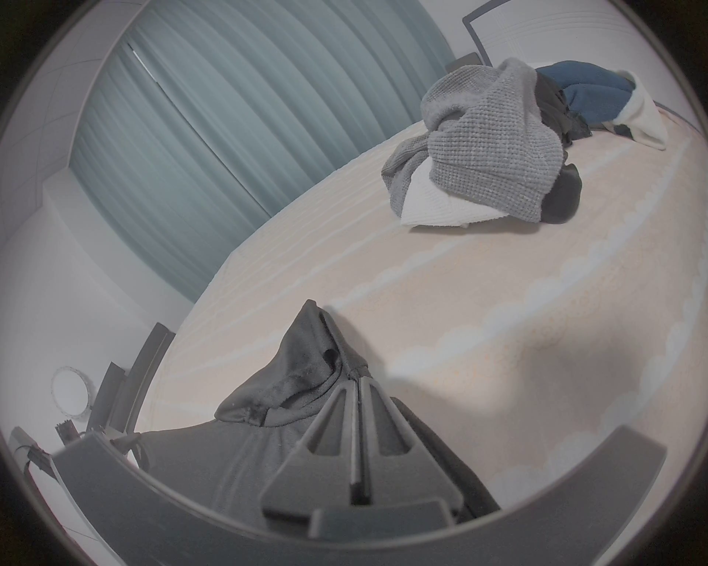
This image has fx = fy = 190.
closer one? the point at [305, 145] / the point at [187, 379]
1: the point at [305, 145]
2: the point at [187, 379]
Answer: 2
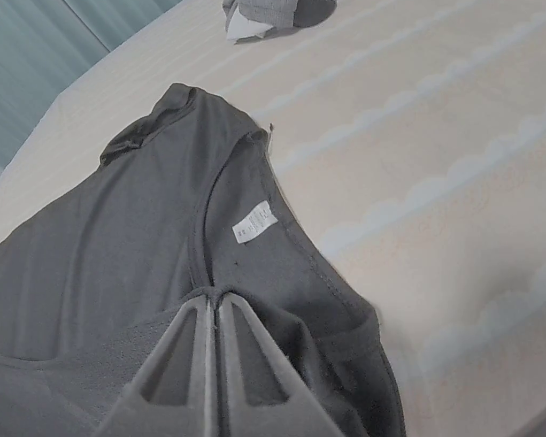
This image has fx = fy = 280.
closer one? the point at [48, 83] / the point at [79, 12]
1: the point at [48, 83]
2: the point at [79, 12]
Answer: 2
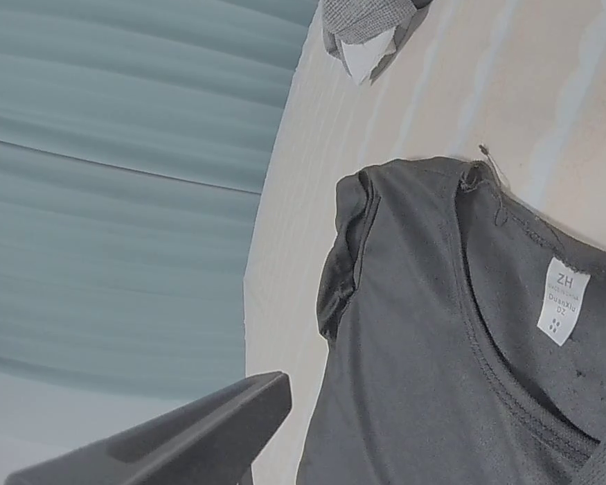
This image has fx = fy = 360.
closer one? the point at [433, 443] / the point at [116, 134]
1: the point at [116, 134]
2: the point at [433, 443]
Answer: 2
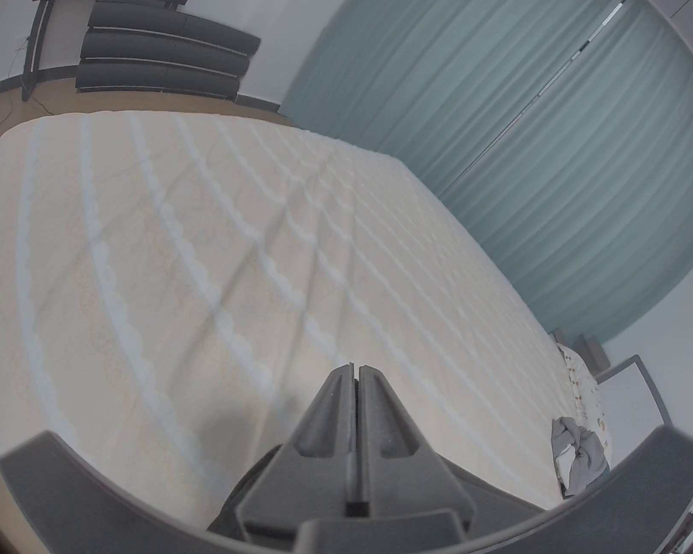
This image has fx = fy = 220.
closer one? the point at [495, 257] / the point at [195, 437]
1: the point at [495, 257]
2: the point at [195, 437]
Answer: 2
